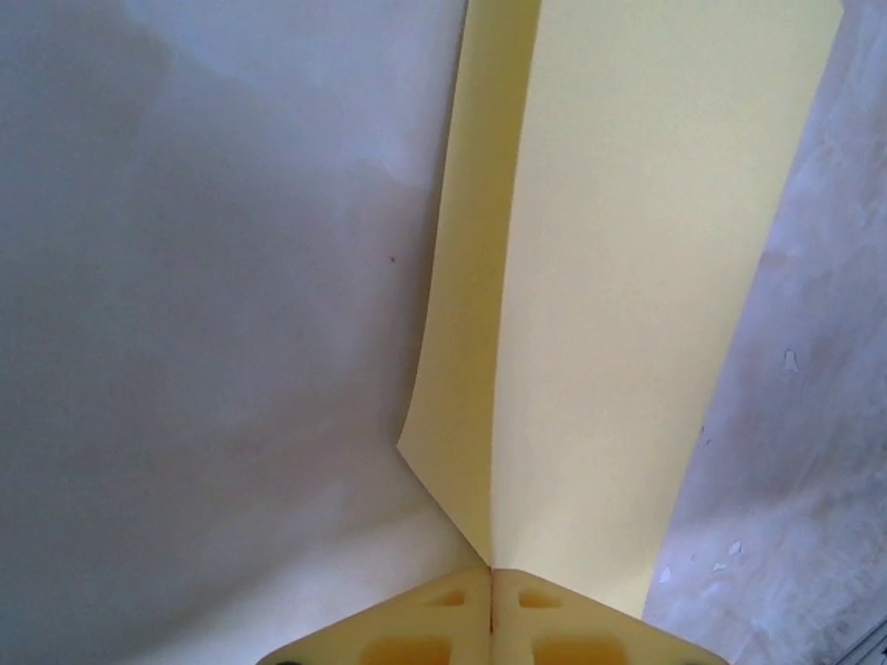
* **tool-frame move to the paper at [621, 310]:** 2.6cm right, 2.9cm up, 4.9cm forward.
